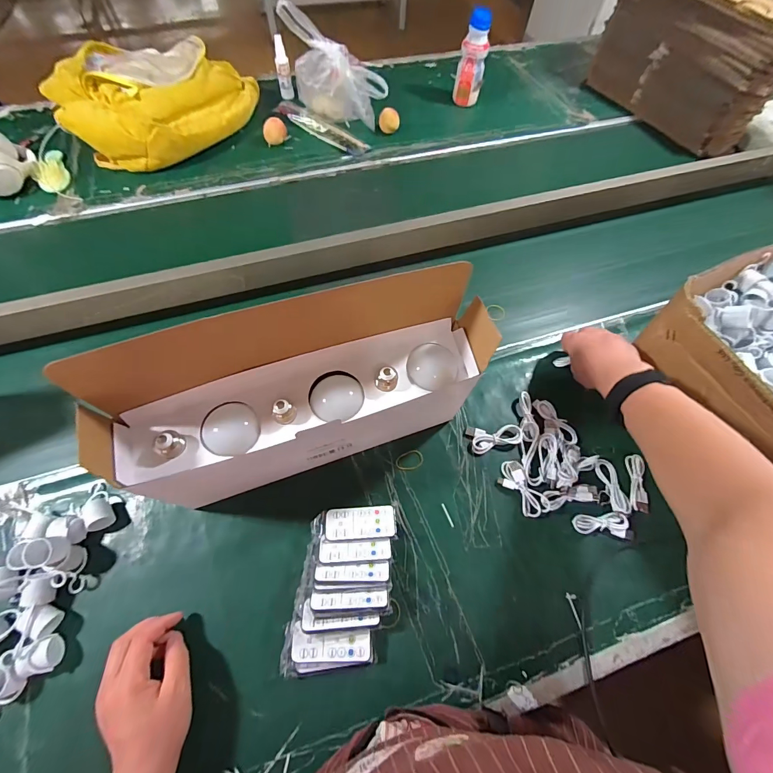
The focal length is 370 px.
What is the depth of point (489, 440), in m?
0.512
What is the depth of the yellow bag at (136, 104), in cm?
79.8
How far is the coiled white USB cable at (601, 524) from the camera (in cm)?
47.0
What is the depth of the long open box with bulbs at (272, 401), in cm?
43.1
